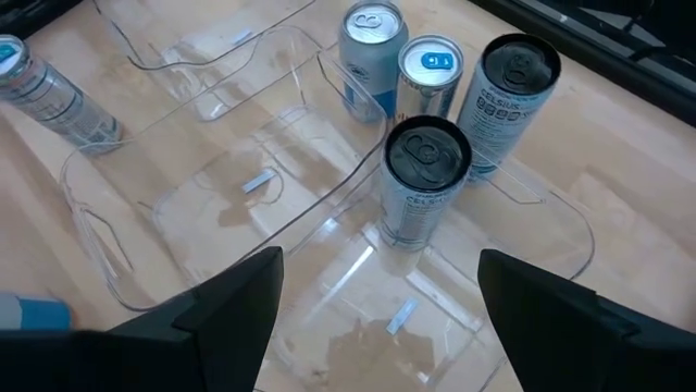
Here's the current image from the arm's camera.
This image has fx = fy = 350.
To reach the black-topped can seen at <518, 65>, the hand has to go right.
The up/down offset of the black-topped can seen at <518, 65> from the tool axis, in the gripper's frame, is 0.056 m up.
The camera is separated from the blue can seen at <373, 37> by 0.306 m.
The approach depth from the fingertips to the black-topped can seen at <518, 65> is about 0.167 m.
